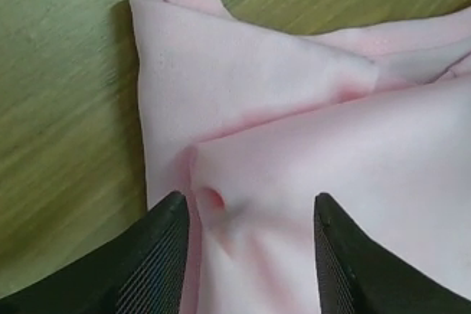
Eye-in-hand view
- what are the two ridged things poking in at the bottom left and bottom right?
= gripper fingers
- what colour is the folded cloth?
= the folded cloth is pale pink.
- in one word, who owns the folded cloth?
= unknown
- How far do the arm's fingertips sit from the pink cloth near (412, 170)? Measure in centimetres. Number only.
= 10.7
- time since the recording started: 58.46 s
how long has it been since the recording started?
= it's been 58.46 s since the recording started.
